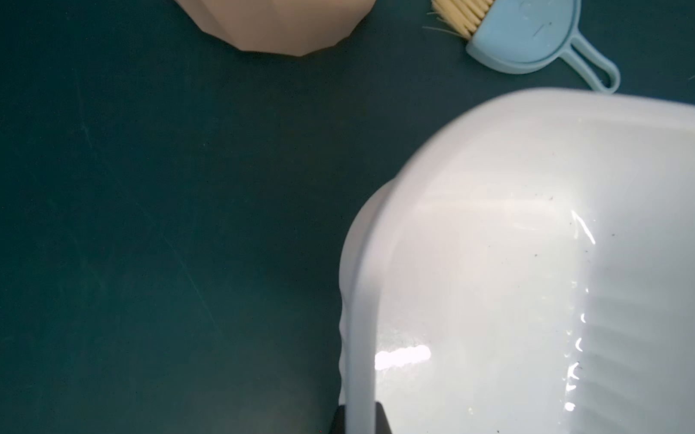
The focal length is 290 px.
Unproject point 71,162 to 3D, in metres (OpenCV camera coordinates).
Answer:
(-0.154, -0.028, 0.170)

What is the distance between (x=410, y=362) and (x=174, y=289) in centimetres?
13.8

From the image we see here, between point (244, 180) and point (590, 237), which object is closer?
point (590, 237)

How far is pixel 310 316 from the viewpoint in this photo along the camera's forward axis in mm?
178

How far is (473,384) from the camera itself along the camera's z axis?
134 millimetres

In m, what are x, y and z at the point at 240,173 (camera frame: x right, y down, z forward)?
(-0.065, -0.024, 0.181)

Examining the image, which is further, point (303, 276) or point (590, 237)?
point (303, 276)

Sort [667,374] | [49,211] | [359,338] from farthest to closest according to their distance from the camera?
[49,211], [667,374], [359,338]

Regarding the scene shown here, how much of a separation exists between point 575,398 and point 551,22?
239 millimetres

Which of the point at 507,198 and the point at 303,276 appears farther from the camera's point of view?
the point at 303,276

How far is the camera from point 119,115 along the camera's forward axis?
0.576 feet

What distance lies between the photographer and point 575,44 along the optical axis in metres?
0.221

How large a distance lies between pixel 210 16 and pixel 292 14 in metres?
0.043

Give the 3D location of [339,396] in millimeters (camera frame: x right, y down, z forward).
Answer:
(-4, 103, 170)

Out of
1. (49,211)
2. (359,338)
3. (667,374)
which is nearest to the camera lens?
(359,338)

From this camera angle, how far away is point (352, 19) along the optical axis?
0.172 metres

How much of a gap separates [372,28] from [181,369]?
0.234 meters

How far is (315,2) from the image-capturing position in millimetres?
144

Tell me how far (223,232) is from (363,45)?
146 millimetres

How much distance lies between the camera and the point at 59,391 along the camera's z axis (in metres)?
0.157

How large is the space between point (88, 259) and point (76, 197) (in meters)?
0.033

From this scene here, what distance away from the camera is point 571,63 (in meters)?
0.219

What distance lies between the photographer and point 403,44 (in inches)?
8.03
